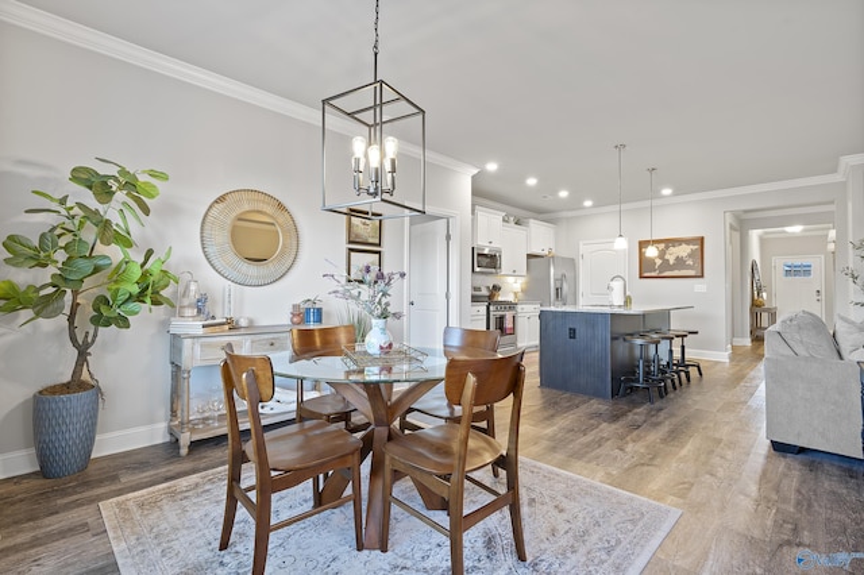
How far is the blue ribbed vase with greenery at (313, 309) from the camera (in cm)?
357.0
